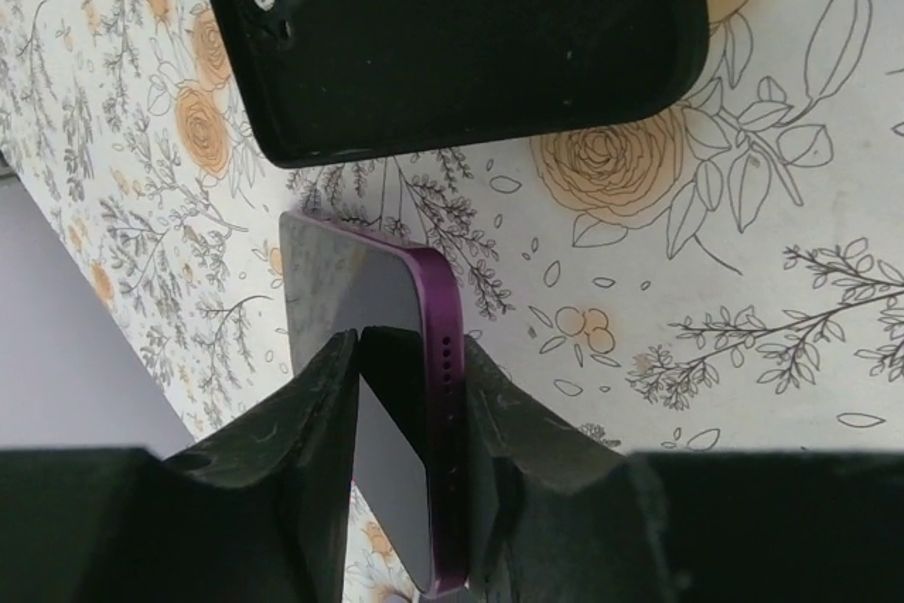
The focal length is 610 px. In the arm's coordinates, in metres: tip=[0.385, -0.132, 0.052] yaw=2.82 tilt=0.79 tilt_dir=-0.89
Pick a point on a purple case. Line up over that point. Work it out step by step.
Purple case: pixel (426, 262)
Going straight down, the gripper lands at: (506, 281)
Gap right in the image ≈ 0.017 m (measured in the arm's xy plane; from this camera angle, the point appears left of the landing spot)
Gap up in the image ≈ 0.034 m
Image right, in the arm's axes = (cos(yaw), sin(yaw)) = (cos(2.82), sin(2.82)) = (-0.949, 0.316)
Image up, in the arm's axes = (-sin(yaw), cos(yaw)) = (-0.316, -0.949)
Move = gap right × image right + gap up × image up = 0.017 × (-0.949, 0.316) + 0.034 × (-0.316, -0.949) = (-0.027, -0.027) m
Goal = tip + move = (0.385, -0.132) + (-0.027, -0.027) = (0.358, -0.159) m
Length of the move = √((-0.027)² + (-0.027)²) = 0.038 m
Lined up before moving (within 0.02 m)? 0.038 ≥ 0.02, so no
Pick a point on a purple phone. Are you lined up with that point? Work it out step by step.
Purple phone: pixel (364, 283)
Going straight down, the gripper lands at: (506, 281)
Gap right in the image ≈ -0.010 m
Gap up in the image ≈ 0.015 m
Image right, in the arm's axes = (cos(yaw), sin(yaw)) = (cos(2.82), sin(2.82)) = (-0.949, 0.316)
Image up, in the arm's axes = (-sin(yaw), cos(yaw)) = (-0.316, -0.949)
Move = gap right × image right + gap up × image up = -0.010 × (-0.949, 0.316) + 0.015 × (-0.316, -0.949) = (0.005, -0.017) m
Goal = tip + move = (0.385, -0.132) + (0.005, -0.017) = (0.390, -0.149) m
Length of the move = √(0.005² + (-0.017)²) = 0.018 m
Lined up (within 0.02 m)? 0.018 < 0.02, so yes
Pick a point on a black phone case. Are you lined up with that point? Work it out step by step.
Black phone case: pixel (463, 33)
Going straight down, the gripper lands at: (506, 281)
Gap right in the image ≈ -0.014 m
Gap up in the image ≈ 0.068 m
Image right, in the arm's axes = (cos(yaw), sin(yaw)) = (cos(2.82), sin(2.82)) = (-0.949, 0.316)
Image up, in the arm's axes = (-sin(yaw), cos(yaw)) = (-0.316, -0.949)
Move = gap right × image right + gap up × image up = -0.014 × (-0.949, 0.316) + 0.068 × (-0.316, -0.949) = (-0.008, -0.069) m
Goal = tip + move = (0.385, -0.132) + (-0.008, -0.069) = (0.377, -0.201) m
Length of the move = √((-0.008)² + (-0.069)²) = 0.069 m
Lined up (within 0.02 m)? 0.069 ≥ 0.02, so no
